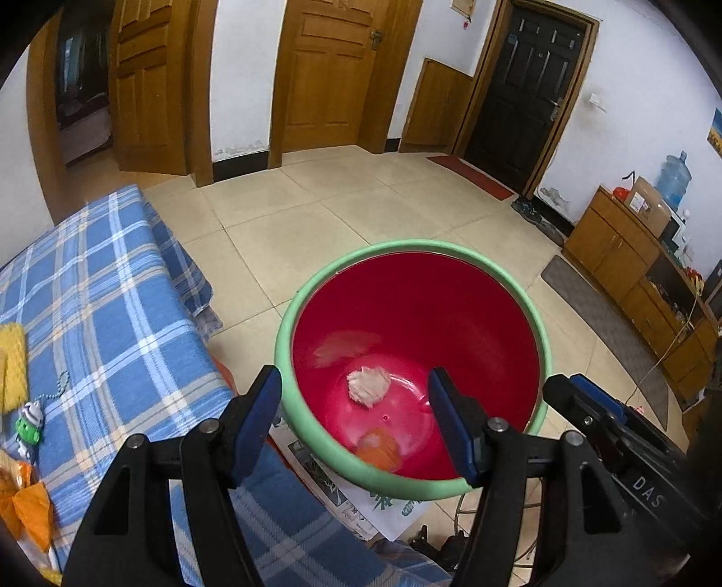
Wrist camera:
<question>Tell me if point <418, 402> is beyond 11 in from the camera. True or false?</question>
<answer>True</answer>
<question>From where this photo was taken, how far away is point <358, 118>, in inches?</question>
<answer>73.5 in</answer>
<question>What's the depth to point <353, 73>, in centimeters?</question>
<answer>150.7 cm</answer>
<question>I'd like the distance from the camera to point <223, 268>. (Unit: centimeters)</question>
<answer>93.5 cm</answer>
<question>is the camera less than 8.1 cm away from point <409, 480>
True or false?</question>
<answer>False</answer>
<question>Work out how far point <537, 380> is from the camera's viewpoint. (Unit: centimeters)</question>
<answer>20.5 cm</answer>
